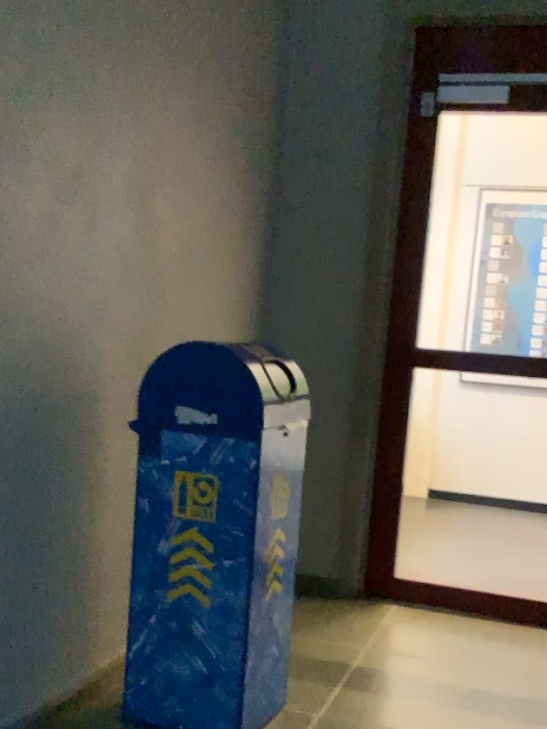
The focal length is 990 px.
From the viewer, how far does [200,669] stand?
2.63 metres

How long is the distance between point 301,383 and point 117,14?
1141mm

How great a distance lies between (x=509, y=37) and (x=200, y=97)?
1382 mm

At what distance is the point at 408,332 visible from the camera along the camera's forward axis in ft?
13.7

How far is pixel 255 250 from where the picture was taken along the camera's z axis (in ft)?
13.3

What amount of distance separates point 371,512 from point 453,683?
108cm

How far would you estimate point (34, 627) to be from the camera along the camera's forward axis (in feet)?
8.55

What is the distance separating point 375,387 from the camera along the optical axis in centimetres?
415

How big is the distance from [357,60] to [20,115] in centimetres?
213

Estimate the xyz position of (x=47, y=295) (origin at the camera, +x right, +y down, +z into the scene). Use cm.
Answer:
(-58, -17, 255)

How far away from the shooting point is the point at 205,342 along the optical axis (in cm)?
350

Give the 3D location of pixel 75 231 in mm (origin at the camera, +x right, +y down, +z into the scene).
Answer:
(-526, -353, 2661)

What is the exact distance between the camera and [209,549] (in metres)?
2.61

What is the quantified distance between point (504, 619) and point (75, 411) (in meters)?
2.13

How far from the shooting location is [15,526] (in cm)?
249

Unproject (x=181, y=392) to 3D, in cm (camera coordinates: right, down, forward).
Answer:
(-24, 8, 263)

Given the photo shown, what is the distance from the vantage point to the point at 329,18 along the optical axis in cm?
420
